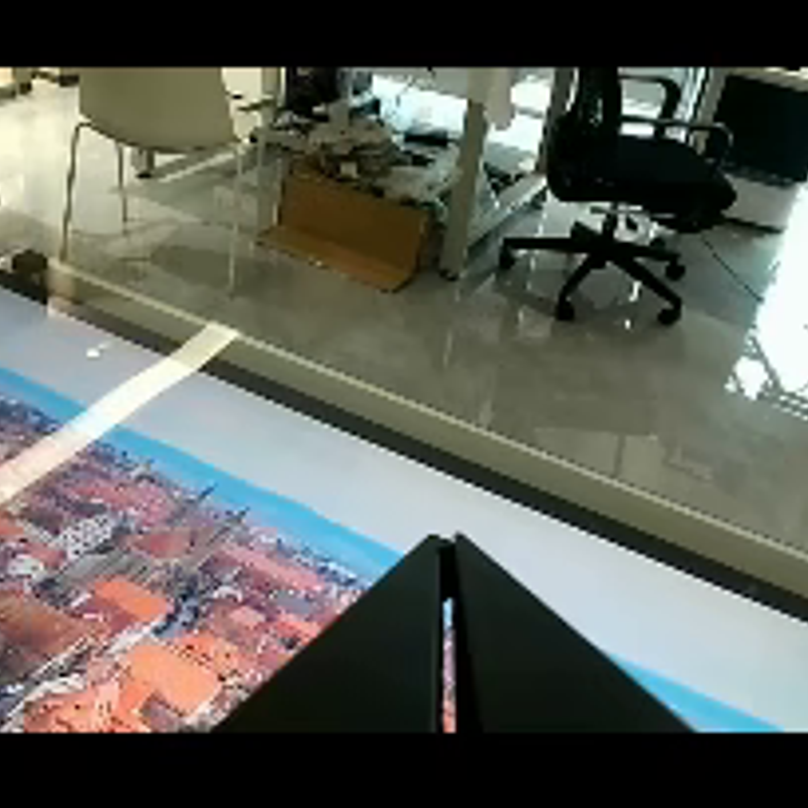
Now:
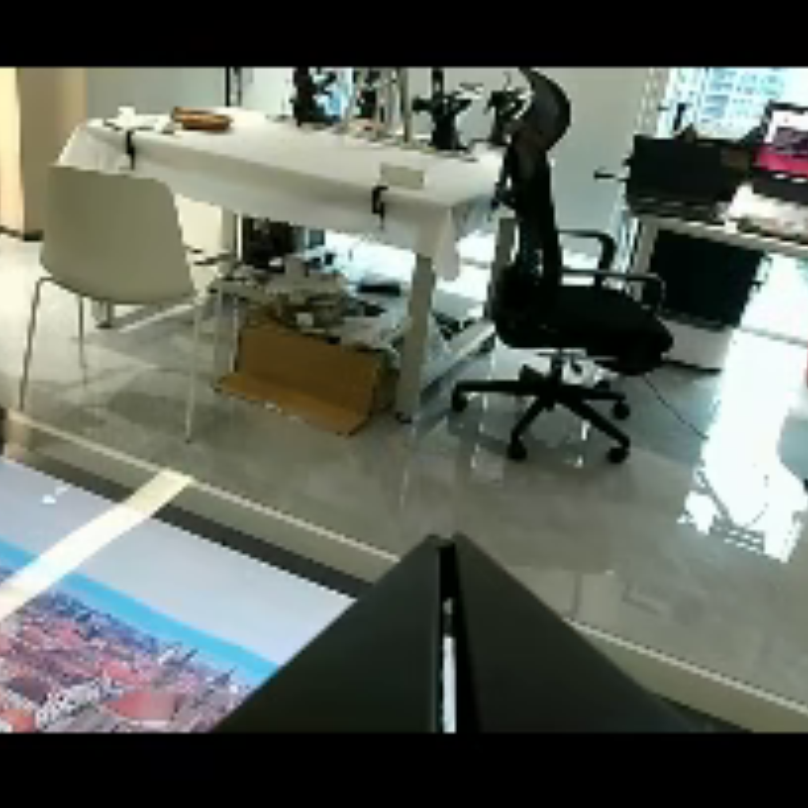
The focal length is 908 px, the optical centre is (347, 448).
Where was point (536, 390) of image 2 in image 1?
[588, 247]
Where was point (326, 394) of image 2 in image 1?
[370, 249]
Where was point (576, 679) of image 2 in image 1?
on the gripper
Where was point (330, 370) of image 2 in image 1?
[375, 224]
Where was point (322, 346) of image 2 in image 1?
[367, 199]
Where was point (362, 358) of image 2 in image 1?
[408, 212]
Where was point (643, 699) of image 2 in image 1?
on the gripper
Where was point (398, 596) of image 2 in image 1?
on the gripper
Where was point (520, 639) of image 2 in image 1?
on the gripper
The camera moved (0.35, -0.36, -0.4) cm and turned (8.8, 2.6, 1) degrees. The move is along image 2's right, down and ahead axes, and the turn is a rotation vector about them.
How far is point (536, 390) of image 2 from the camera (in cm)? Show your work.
In image 1: (588, 247)
Lens distortion: small
Without the rotation = (588, 247) rotated by (-8.8, -2.6, -1) degrees = (537, 387)
Disparity in y = 387 − 390 = -3 px, too small to triangulate
Depth ≈ 318.4 cm
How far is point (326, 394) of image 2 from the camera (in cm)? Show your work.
In image 1: (370, 249)
Lens distortion: small
Without the rotation = (370, 249) rotated by (-8.8, -2.6, -1) degrees = (326, 392)
Disparity in y = 392 − 394 = -2 px, too small to triangulate
Depth ≈ 323.3 cm
